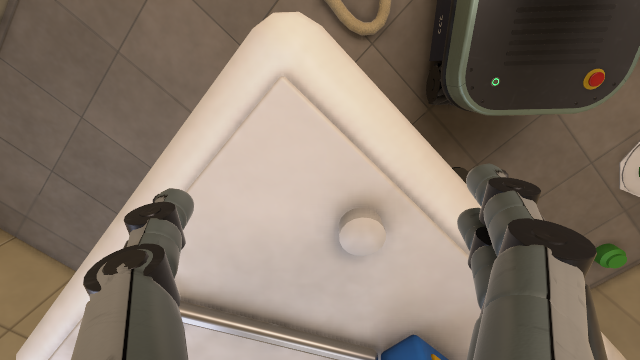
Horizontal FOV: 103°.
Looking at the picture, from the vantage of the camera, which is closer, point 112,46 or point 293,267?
point 293,267

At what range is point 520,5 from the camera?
57.8cm

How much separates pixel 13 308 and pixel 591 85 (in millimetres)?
2072

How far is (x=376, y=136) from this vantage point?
23.4 cm

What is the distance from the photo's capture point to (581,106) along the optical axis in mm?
661

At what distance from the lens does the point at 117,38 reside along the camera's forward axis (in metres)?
0.85

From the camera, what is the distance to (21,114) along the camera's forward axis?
959 mm

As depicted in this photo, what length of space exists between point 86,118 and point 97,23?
33.8 cm

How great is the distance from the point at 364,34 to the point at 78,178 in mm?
1242

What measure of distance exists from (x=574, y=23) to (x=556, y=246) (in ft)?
2.73

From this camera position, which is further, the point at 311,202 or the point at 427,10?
the point at 427,10

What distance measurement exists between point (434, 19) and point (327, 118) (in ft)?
2.68

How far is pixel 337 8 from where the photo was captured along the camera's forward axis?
0.77 m

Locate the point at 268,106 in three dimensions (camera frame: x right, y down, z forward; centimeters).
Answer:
(-4.3, -6.1, 21.4)

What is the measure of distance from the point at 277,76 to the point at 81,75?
108.7 cm

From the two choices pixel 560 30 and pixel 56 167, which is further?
pixel 56 167

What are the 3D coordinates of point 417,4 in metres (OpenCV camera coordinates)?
(0.299, -0.538, 0.791)

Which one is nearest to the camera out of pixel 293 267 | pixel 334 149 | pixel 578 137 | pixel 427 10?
pixel 334 149

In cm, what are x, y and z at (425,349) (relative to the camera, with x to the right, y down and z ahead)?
(12.4, 19.9, 30.3)

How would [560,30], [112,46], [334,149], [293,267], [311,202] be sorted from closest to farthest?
[334,149]
[311,202]
[293,267]
[560,30]
[112,46]

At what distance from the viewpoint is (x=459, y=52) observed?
0.63m

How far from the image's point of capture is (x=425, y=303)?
29.9 centimetres

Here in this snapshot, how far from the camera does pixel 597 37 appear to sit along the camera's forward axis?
599 mm
